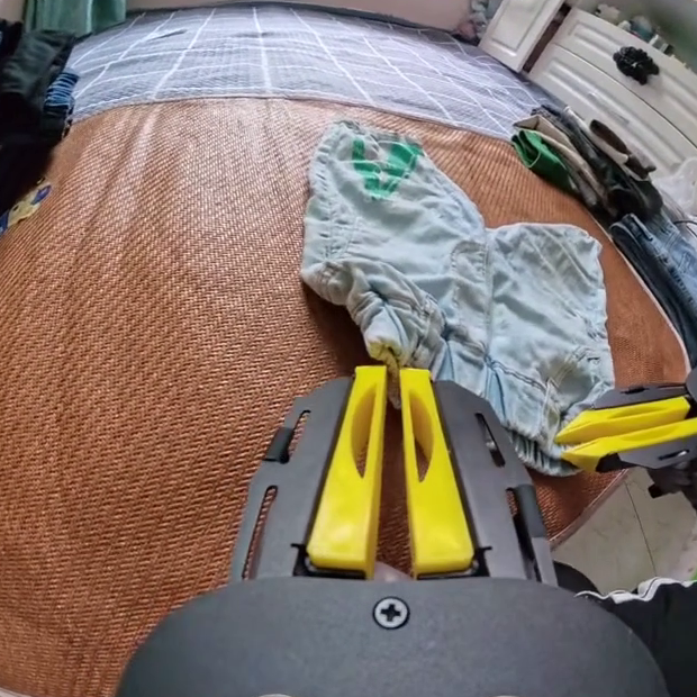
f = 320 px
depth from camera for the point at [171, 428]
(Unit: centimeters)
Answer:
about 51.4 centimetres
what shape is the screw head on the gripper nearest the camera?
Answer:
round, with a cross-shaped recess
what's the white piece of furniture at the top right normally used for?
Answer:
It's normally used for storing clothes and other household items.
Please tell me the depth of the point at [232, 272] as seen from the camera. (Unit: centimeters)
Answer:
about 69.7 centimetres
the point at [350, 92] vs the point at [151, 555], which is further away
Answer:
the point at [350, 92]
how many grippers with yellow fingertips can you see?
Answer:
two
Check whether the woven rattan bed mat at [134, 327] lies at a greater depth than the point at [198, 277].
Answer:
no
